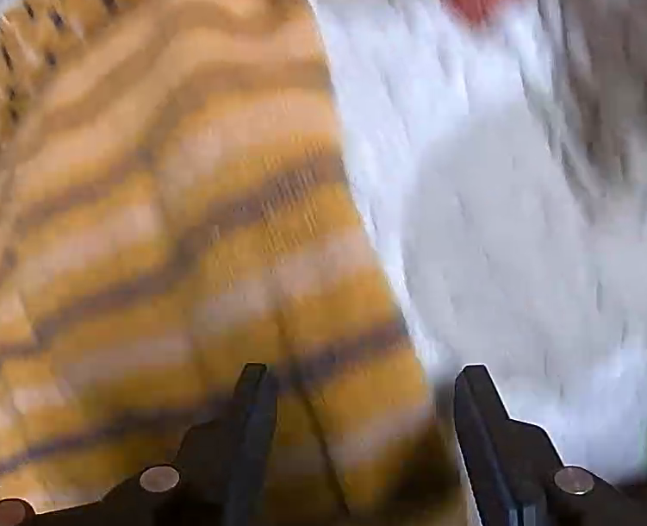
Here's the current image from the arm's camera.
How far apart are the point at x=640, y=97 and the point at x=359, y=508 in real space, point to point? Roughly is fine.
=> 11 centimetres
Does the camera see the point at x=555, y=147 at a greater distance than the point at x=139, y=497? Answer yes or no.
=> yes
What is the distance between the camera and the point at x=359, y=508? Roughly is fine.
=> 11 centimetres
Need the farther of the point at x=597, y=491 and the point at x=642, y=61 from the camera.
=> the point at x=642, y=61
